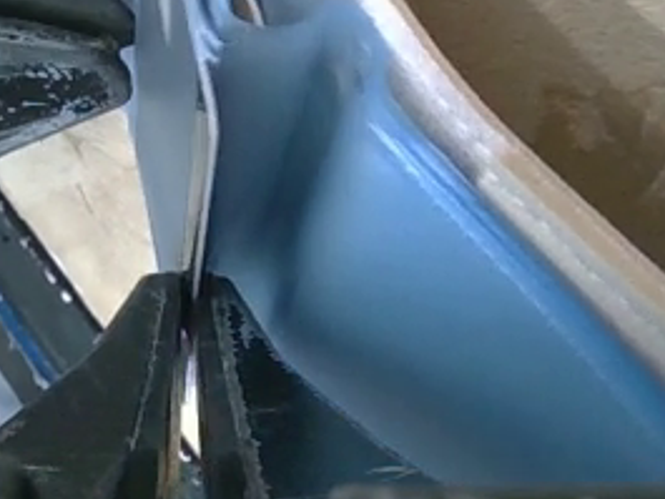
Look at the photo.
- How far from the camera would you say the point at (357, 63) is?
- 12.4 cm
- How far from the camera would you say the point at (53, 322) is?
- 31.6 cm
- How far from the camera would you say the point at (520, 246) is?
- 11.9 cm
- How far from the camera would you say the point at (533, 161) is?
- 11.6 cm
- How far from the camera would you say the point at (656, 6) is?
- 10.4 cm
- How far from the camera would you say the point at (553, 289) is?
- 11.9 cm
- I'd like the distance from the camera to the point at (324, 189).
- 13.4 cm
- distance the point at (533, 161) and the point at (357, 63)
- 2.5 cm
